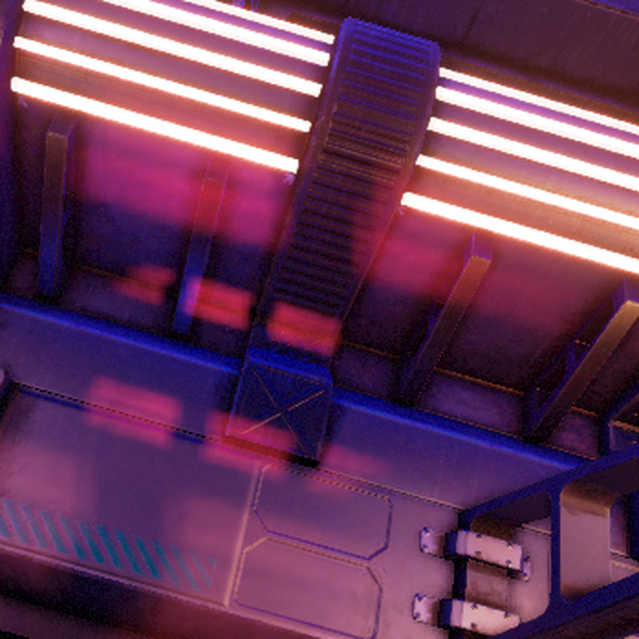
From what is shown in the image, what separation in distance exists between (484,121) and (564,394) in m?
1.27

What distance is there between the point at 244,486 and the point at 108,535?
585 mm

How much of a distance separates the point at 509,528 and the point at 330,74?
195 cm

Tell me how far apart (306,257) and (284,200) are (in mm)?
263

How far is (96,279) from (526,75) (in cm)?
399

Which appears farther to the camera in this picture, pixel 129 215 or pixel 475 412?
pixel 475 412

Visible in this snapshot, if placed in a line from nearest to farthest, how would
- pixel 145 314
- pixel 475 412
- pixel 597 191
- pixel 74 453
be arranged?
pixel 74 453 < pixel 597 191 < pixel 145 314 < pixel 475 412

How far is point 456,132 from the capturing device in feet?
8.18

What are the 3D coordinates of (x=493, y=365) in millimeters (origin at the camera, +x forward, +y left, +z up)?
(3087, -838, -245)

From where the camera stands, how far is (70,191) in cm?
256

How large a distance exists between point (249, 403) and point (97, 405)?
0.65 metres

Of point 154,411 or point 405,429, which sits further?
point 405,429

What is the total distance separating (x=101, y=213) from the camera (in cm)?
266

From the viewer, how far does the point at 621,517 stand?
2.81 metres

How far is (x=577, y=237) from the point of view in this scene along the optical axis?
8.63ft

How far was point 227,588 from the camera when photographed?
7.18 feet

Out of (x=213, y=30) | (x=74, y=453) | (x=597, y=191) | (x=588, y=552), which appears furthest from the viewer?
(x=597, y=191)

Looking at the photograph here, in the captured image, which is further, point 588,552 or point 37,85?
point 37,85

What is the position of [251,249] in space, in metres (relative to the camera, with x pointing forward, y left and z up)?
(2.74, 0.33, 0.31)

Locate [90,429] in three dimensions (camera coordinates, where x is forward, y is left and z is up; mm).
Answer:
(2335, 975, -469)

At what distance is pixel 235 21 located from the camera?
2.51 m

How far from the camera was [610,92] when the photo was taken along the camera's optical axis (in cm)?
531

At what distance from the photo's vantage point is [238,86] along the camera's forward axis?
238 centimetres
